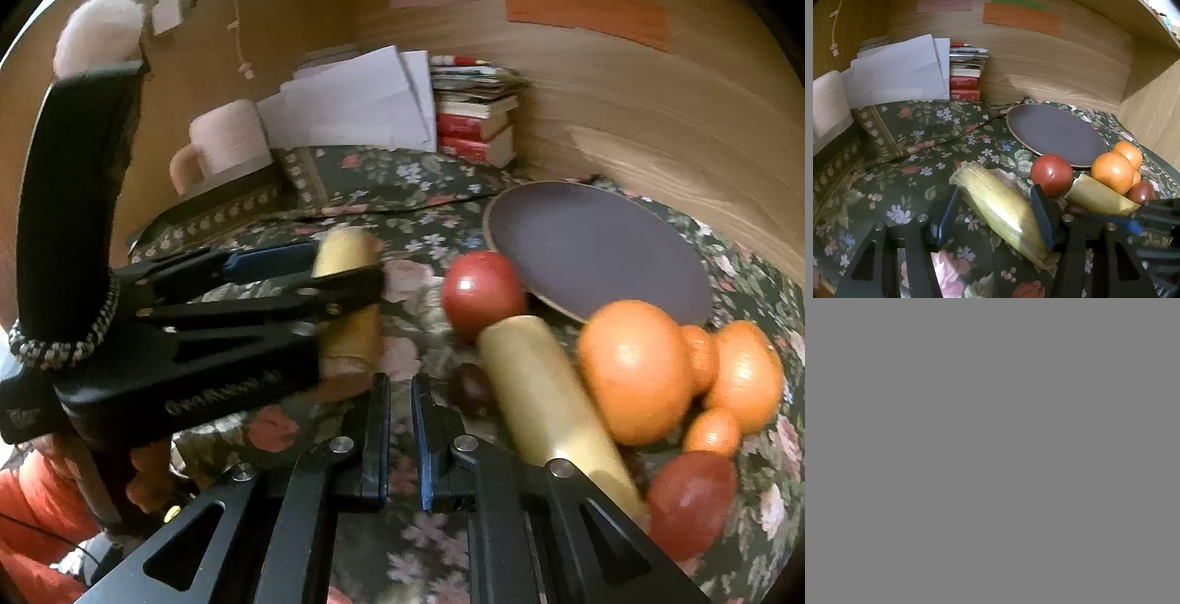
Input: What's the camera's distance to the dark floral tablecloth seen at (x=900, y=146) in millimeters?
Output: Roughly 199 millimetres.
Input: What's the camera's distance to the dark round plate seen at (x=1056, y=134) in millimeters?
Output: Roughly 273 millimetres.
Input: What's the camera's distance to the surface at (x=871, y=154) in millimeters?
Output: Roughly 185 millimetres.
Input: What's the camera's distance to the surface at (x=967, y=75) in millimeters?
Output: Roughly 286 millimetres.
